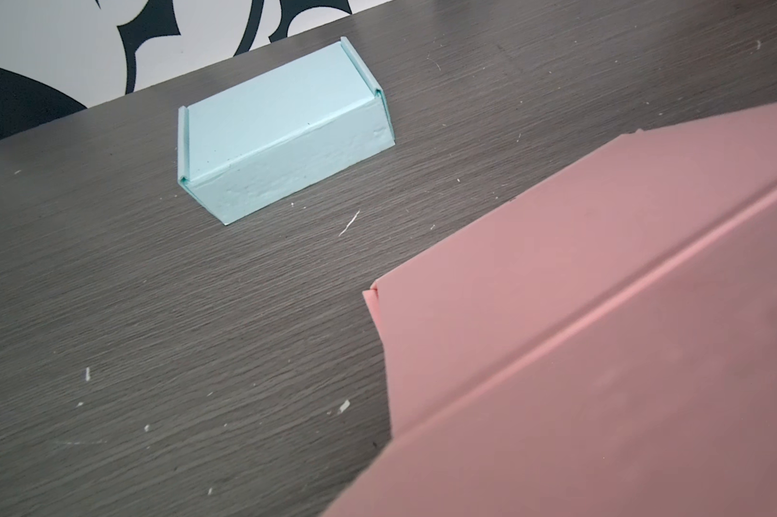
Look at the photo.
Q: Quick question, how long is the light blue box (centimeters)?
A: 15.2 cm
